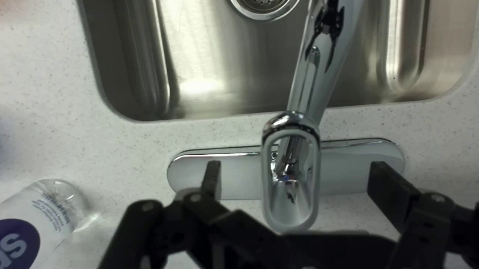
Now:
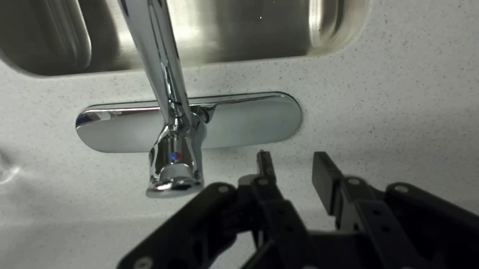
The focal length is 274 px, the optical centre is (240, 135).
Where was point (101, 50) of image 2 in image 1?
[178, 97]
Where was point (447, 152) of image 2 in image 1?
out of view
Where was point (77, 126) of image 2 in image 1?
[168, 171]
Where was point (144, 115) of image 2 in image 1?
[239, 160]
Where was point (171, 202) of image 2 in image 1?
hidden
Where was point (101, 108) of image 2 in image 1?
[197, 154]
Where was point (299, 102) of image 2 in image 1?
[401, 149]
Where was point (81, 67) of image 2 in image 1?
[160, 114]
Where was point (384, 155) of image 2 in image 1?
out of view
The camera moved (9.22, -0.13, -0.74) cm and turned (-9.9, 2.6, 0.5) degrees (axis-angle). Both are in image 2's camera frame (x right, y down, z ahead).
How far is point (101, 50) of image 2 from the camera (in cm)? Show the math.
Same point in image 1: (178, 97)
Lens distortion: small
With the camera's turn undone = (178, 97) rotated by (9.9, -2.6, -0.5) degrees = (161, 47)
Disparity in x = 161 - 101 = 60 px
Pixels from centre = 161 - 240 = -79 px
Depth = (focal length × move right - pixels from centre × move ahead) / disparity = (274 × 9.22 - (-79) × (-0.74)) / 60 = (2526.28 - 58.46) / 60 = 2467.82 / 60 = 41.1 cm
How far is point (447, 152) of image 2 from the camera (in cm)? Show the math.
Same point in image 1: out of view, so can't triangulate
Depth ≈ 33.9 cm
